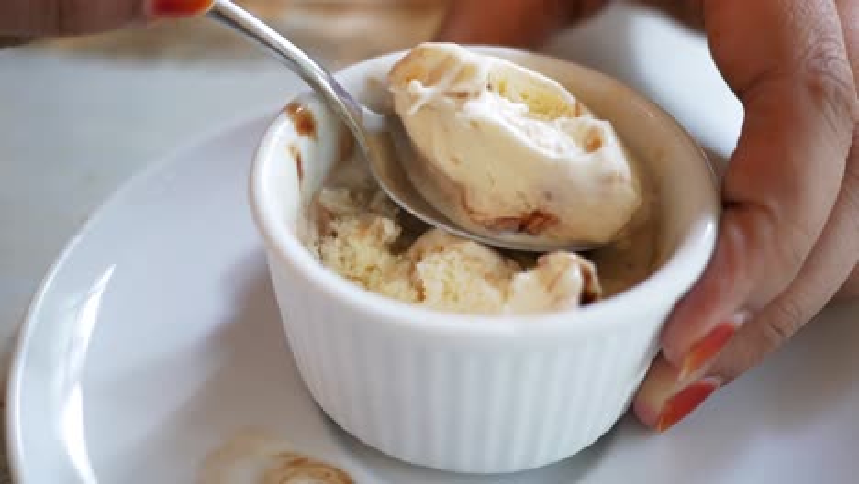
Teleop here, how wide is the white ceramic ramekin so I can set the jaws?

7.9 centimetres

Teleop here, how wide is the scoop of vanilla ice cream so I can set the jaws?

3.3 centimetres

what length is the scoop of vanilla ice cream

5.5 centimetres

Work out how far the white ceramic ramekin at (478, 356) is from the scoop of vanilla ice cream at (511, 149).

4.4 centimetres

